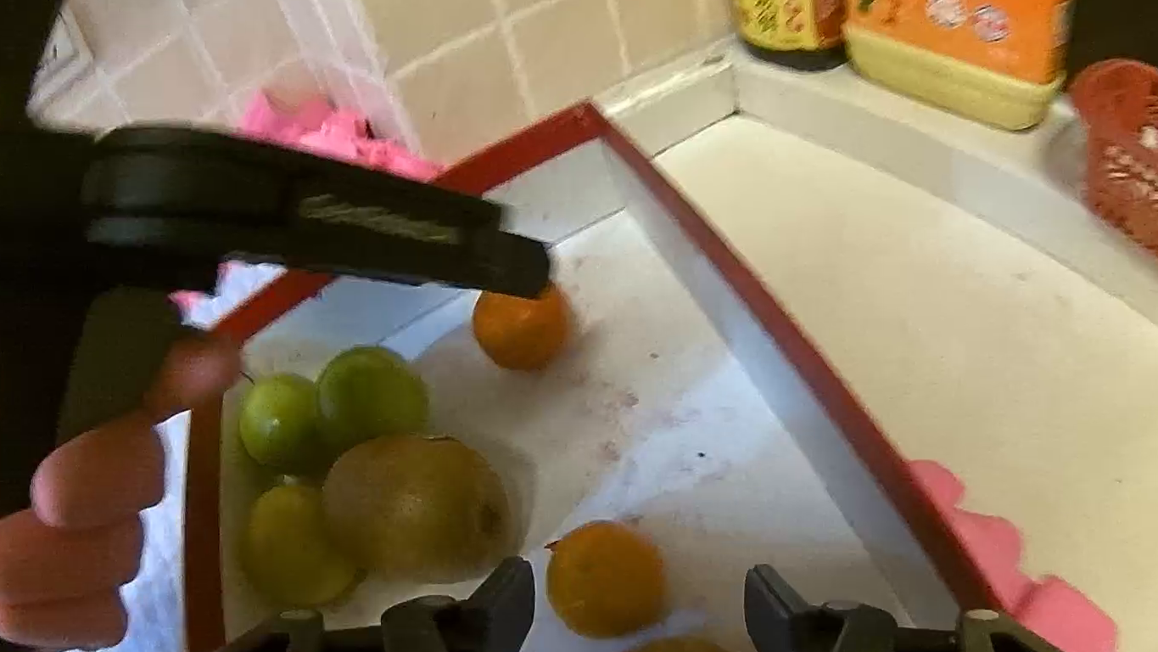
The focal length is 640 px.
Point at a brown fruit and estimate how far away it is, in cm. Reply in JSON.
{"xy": [410, 504], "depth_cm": 19.1}
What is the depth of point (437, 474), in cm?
19.6
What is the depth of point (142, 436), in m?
0.112
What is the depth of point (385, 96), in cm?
30.0
